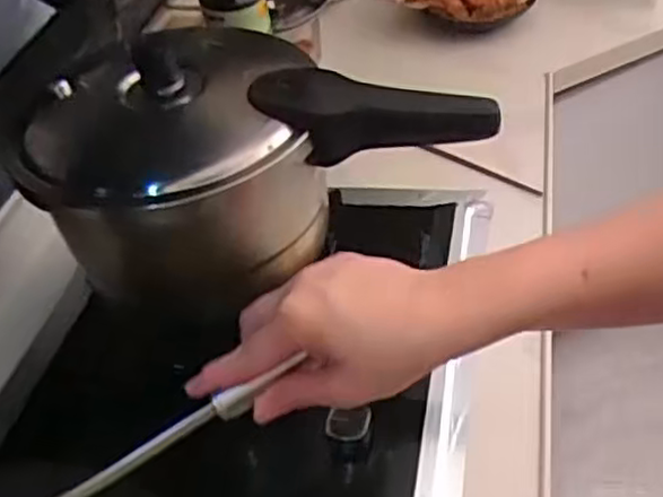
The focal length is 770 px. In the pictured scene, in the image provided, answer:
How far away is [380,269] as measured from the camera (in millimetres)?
438

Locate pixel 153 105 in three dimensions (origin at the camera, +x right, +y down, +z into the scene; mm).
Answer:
(-146, -123, 683)

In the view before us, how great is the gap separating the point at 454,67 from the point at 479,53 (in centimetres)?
4.3

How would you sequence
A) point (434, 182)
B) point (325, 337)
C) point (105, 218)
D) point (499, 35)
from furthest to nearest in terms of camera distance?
point (499, 35)
point (434, 182)
point (105, 218)
point (325, 337)

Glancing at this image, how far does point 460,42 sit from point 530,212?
372mm

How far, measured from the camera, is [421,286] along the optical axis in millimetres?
420

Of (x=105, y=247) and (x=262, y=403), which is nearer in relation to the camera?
(x=262, y=403)

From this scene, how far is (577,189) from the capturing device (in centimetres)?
140.4

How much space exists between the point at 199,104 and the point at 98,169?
29.8 centimetres

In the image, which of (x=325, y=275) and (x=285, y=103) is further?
(x=285, y=103)

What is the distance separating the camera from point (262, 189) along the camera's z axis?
64.3 cm

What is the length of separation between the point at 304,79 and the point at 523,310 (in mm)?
325

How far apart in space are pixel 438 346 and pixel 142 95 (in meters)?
0.39

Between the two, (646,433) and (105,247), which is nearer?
(105,247)

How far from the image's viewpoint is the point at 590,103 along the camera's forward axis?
1.23 metres

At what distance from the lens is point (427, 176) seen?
94.0 centimetres

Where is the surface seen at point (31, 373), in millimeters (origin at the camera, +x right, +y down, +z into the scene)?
(-319, 134, 923)

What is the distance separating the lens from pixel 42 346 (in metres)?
0.92

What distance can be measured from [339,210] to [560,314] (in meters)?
0.52

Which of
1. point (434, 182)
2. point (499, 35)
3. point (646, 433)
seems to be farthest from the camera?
point (646, 433)

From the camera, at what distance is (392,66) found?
3.784ft

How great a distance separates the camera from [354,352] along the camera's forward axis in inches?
15.99

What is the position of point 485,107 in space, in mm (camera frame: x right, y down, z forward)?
(131, -119, 630)
